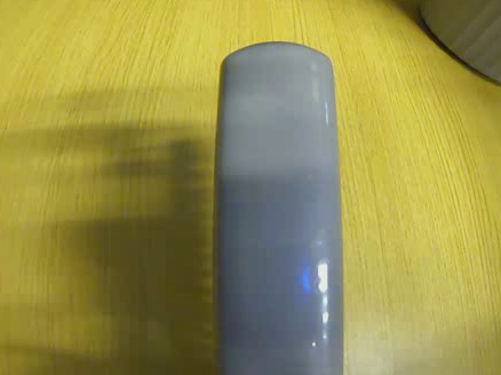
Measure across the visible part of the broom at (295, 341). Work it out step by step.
True size ≈ 3.3 cm
Edges: (219, 342), (343, 341)
Apparent size = sqrt((343 - 219)^2 + (342 - 341)^2) = 124 px
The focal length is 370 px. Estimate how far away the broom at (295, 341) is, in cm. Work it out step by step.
Distance from the camera = focal length * true size / apparent size = 370 * 3.3 / 124 = 9.8 cm
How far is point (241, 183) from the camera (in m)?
0.096
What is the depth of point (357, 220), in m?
0.193
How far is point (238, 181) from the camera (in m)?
0.096
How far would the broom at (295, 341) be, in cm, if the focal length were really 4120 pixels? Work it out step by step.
Distance from the camera = focal length * true size / apparent size = 4120 * 3.3 / 124 = 109.6 cm
